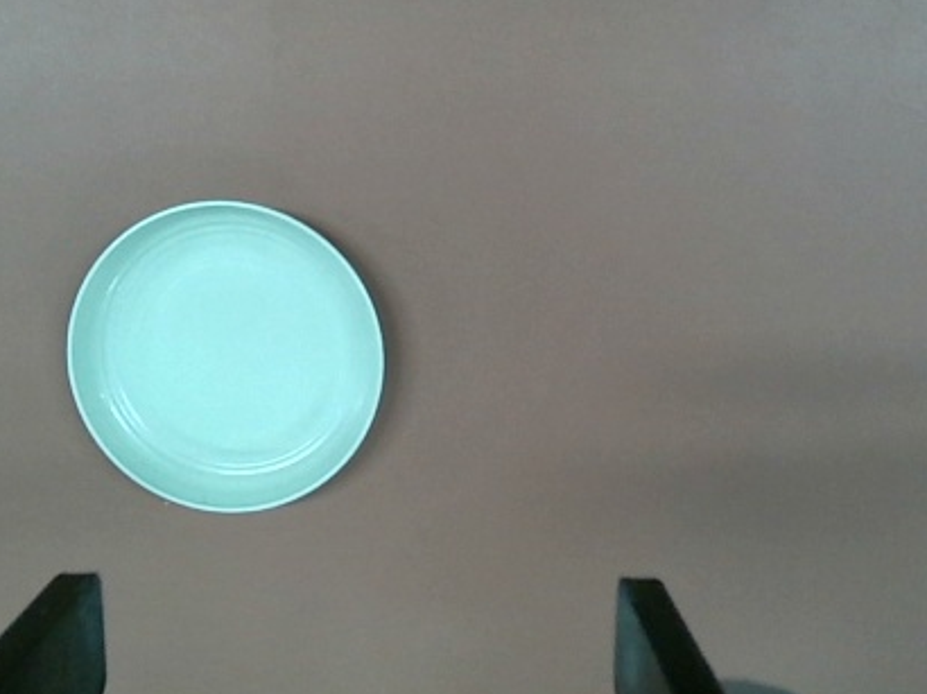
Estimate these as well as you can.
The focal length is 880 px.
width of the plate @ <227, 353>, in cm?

Roughly 20cm.

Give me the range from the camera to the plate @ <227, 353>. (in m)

Roughly 0.56m.

